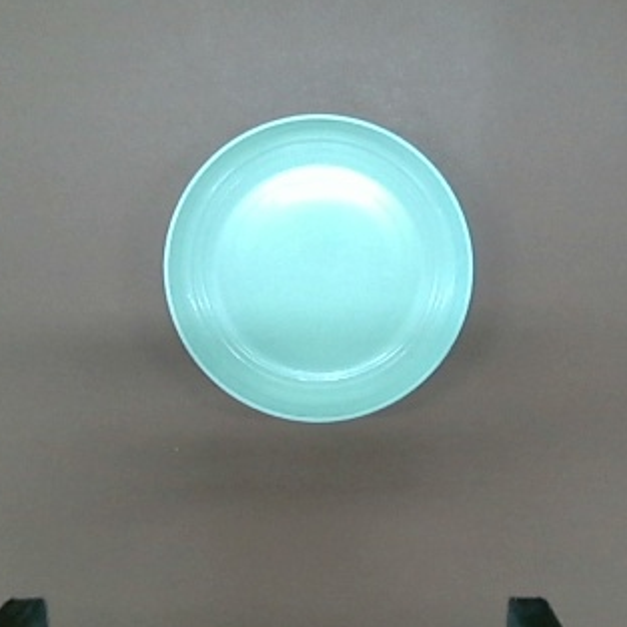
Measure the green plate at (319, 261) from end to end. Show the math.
Physical span ≈ 19.5 cm
Edge pixels: (210, 376), (425, 161)
Span in pixels = √((425 − 210)² + (376 − 161)²) = 304 px
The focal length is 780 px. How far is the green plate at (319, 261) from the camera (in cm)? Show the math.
Depth = focal length × physical span ÷ span in pixels = 780 × 19.5 ÷ 304 = 50.0 cm
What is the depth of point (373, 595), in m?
0.558
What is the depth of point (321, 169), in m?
0.504
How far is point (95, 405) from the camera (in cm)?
53.4
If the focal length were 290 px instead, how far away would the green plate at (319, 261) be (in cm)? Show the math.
Depth = focal length × physical span ÷ span in pixels = 290 × 19.5 ÷ 304 = 18.6 cm
